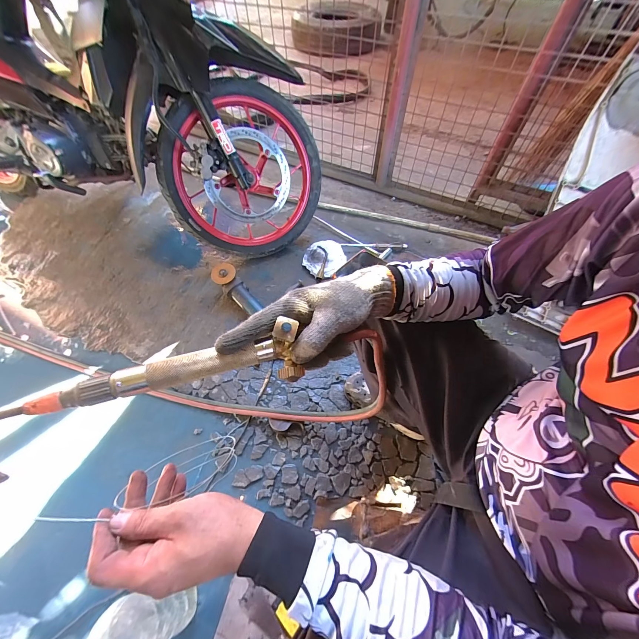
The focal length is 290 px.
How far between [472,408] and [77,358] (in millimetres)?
1150

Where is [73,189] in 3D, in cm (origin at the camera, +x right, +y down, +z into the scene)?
(-91.3, -48.3, 106.6)

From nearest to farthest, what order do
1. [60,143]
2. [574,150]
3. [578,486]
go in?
[578,486] → [574,150] → [60,143]

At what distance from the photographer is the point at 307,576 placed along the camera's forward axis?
251mm

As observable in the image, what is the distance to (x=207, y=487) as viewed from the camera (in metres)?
0.708

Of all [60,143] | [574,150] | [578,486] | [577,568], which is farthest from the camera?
[60,143]

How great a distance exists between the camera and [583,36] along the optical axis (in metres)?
0.817

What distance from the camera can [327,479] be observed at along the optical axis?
28.45 inches

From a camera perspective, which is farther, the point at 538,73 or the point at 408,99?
the point at 408,99

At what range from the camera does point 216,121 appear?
2.773ft

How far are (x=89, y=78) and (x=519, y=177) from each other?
154.5 centimetres

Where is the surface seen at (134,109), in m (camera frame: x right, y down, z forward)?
(-0.541, -0.617, 0.841)

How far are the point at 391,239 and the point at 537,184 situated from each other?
23.39 inches

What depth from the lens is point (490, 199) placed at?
1229 millimetres

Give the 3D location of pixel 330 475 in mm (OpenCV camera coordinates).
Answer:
(29, 395, 728)

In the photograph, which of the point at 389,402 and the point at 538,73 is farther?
the point at 538,73

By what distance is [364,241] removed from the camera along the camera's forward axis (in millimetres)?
1190

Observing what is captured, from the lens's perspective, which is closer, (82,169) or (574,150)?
(574,150)

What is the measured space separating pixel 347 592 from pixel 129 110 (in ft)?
3.894

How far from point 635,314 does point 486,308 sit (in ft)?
0.635

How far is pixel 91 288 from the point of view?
1.096 meters

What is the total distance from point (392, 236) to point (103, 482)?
1.232 meters

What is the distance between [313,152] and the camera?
1028 millimetres
